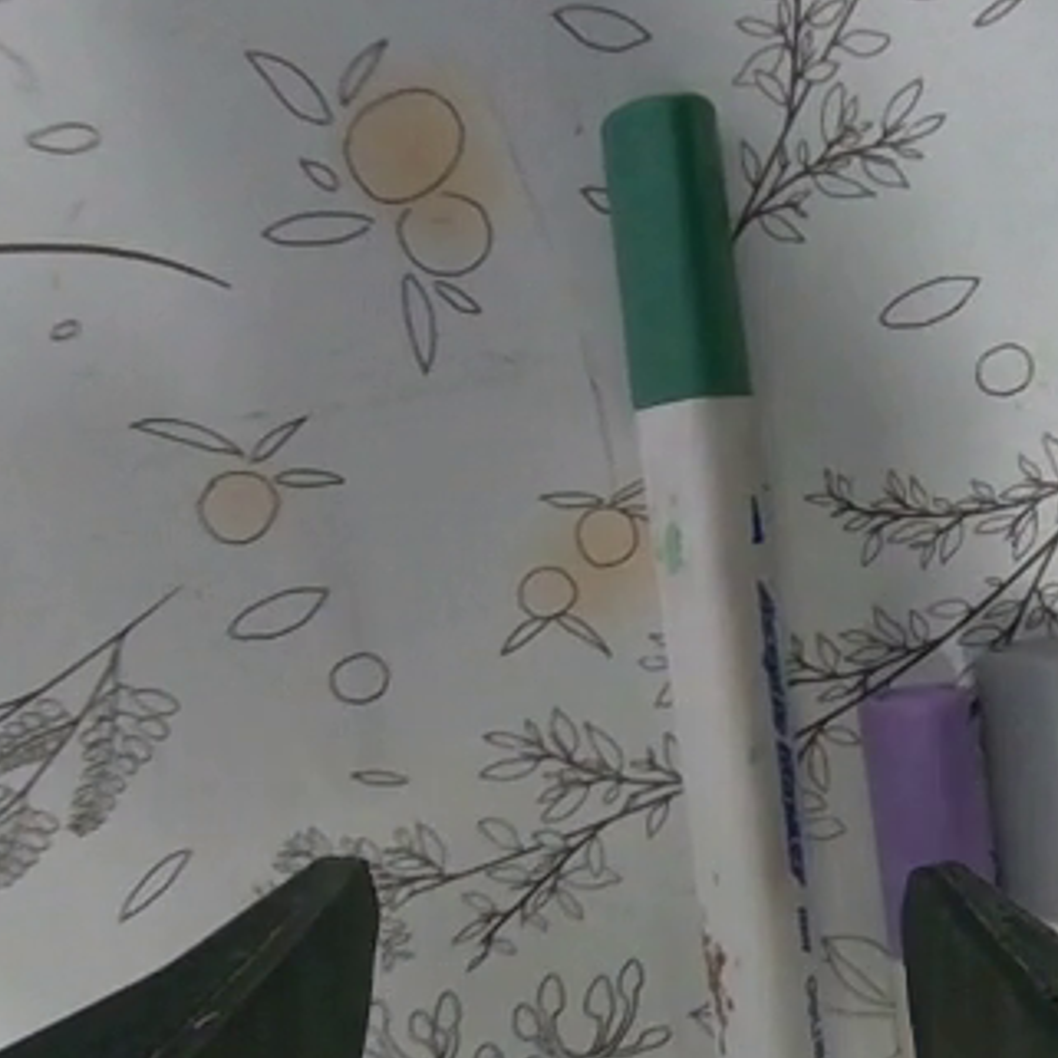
Give me a length estimate for the green cap at (687, 347). Measured end to end, the green cap at (687, 347) is approximately 0.030 m.
Before the grasp: does the green cap at (687, 347) fit within a 0.03 m grip aperture? Yes
Measure how far the green cap at (687, 347) and the purple cap at (917, 720) are from each other. A straight line from the green cap at (687, 347) to the purple cap at (917, 720) would be 0.047 m long.
